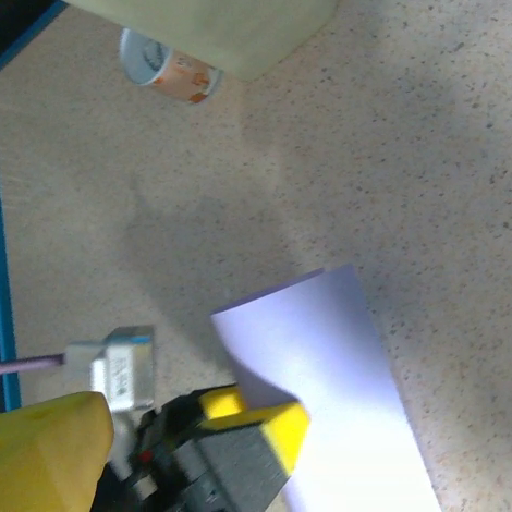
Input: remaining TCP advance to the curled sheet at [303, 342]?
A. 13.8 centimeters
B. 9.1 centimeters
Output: A
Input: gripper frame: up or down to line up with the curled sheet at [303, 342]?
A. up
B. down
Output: B
